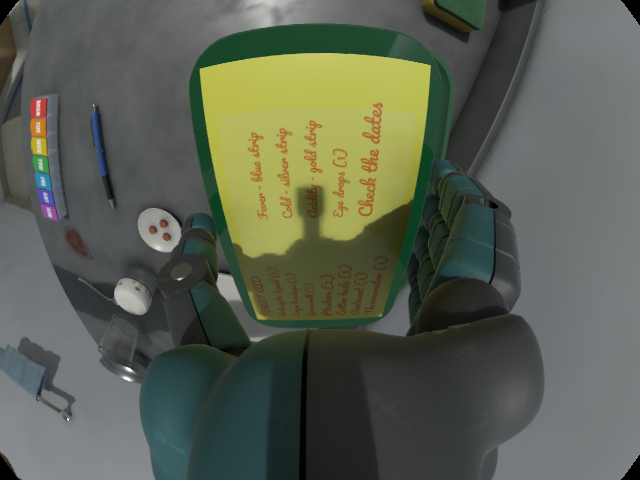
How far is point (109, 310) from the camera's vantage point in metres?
0.34

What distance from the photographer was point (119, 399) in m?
0.44

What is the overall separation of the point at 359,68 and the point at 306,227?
11.4 centimetres

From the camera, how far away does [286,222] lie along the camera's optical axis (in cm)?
16.7

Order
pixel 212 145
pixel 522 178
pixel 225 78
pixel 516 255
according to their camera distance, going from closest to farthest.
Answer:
1. pixel 516 255
2. pixel 225 78
3. pixel 212 145
4. pixel 522 178

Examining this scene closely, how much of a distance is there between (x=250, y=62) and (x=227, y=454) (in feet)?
0.50

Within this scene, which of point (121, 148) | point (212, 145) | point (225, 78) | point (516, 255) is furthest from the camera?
point (121, 148)

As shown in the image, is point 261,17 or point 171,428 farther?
point 261,17

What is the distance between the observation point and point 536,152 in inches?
5.36

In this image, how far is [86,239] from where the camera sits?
0.24 meters

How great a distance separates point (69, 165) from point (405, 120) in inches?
15.58

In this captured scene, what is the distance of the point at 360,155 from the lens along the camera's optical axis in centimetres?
13.8

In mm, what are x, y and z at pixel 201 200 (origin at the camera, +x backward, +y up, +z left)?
(-246, 46, 139)

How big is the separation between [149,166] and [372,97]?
244mm

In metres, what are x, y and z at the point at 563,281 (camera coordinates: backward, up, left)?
(-0.104, -0.031, -0.184)

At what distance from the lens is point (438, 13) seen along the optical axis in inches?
5.27

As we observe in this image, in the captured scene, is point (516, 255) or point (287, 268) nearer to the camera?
point (516, 255)

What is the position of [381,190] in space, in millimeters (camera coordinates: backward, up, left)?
(-153, 34, -42)

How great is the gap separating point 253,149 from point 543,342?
25.5 centimetres

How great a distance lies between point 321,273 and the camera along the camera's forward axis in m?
0.20

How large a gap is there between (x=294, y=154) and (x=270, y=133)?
2.0 cm

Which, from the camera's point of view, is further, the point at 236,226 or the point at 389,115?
the point at 236,226

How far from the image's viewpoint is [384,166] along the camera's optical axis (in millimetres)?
142
